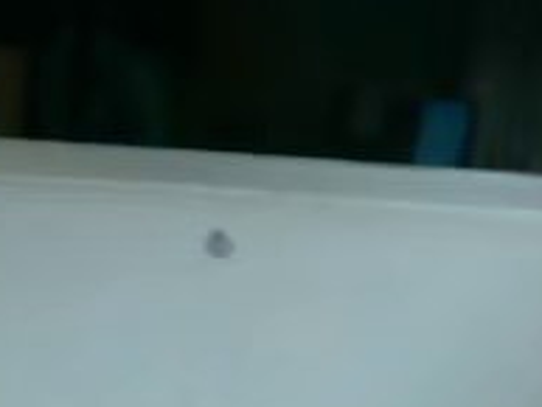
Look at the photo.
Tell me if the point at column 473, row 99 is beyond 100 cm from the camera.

no

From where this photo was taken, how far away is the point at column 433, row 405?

65.1 cm

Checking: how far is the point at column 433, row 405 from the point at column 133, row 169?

26.7 cm

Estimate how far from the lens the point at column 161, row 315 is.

63.8 cm

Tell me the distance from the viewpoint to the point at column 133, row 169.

63.2 cm

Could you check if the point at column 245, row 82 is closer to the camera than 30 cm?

no

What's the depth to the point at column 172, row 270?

63.5 cm

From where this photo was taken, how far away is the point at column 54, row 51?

62.8 cm

